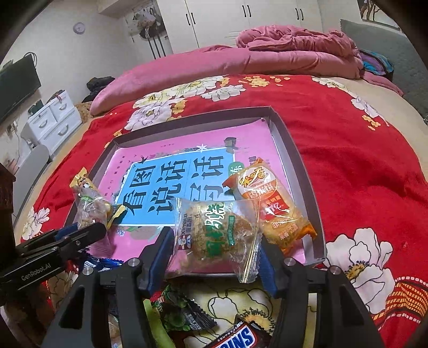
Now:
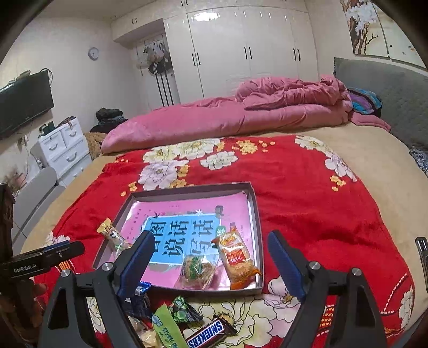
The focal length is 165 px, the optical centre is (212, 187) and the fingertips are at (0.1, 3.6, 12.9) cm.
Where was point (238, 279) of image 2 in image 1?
[280, 247]
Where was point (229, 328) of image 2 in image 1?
[265, 338]
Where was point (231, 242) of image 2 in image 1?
[259, 180]
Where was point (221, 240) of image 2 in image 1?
[241, 178]
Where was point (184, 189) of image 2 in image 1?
[180, 122]
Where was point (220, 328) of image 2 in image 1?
[248, 341]
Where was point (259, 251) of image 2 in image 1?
[305, 195]
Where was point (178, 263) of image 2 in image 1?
[171, 224]
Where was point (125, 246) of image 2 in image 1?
[101, 204]
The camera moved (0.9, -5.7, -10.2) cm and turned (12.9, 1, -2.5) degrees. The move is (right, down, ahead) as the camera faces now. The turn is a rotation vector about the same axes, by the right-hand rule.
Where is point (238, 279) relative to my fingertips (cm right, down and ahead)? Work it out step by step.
Same point in image 1: (280, 247)
Lens distortion: significant, but it mostly cancels in the depth
Without the rotation = (280, 247) rotated by (-12.9, -1, 2.5) degrees = (281, 296)
Shift in x = 281 - 238 = 43 px
Pixels from centre = 281 - 212 = 69 px
Depth = (focal length · move right - pixels from centre · move ahead) / shift = (165 · 0.9 - 69 · (-10.2)) / 43 = (148.5 - (-703.8)) / 43 = 852.3 / 43 = 19.8 cm
Right of the camera ≈ 3.6 cm
Down from the camera ≈ 12.6 cm
Offset = (right, down, depth) - fingertips = (3.6, 12.6, 19.8) - (0.1, 3.6, 12.9) = (3.5, 9.0, 6.9) cm
Between the fingers? no
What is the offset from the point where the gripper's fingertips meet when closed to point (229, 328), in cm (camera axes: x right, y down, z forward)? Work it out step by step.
Same point in image 1: (265, 338)
Lens distortion: significant, but it mostly cancels in the depth
Without the rotation = (265, 338) rotated by (-12.9, -1, 2.5) degrees = (268, 428)
Shift in y = 428 - 328 = 100 px
Pixels from centre = 428 - 187 = 241 px
Depth = (focal length · move down - pixels from centre · move ahead) / shift = (165 · (-5.7) - 241 · (-10.2)) / 100 = (-940.5 - (-2458.2)) / 100 = 1517.7 / 100 = 15.2 cm
Right of the camera ≈ 2.2 cm
Down from the camera ≈ 17.9 cm
Offset = (right, down, depth) - fingertips = (2.2, 17.9, 15.2) - (0.1, 3.6, 12.9) = (2.1, 14.3, 2.3) cm
Between the fingers? no
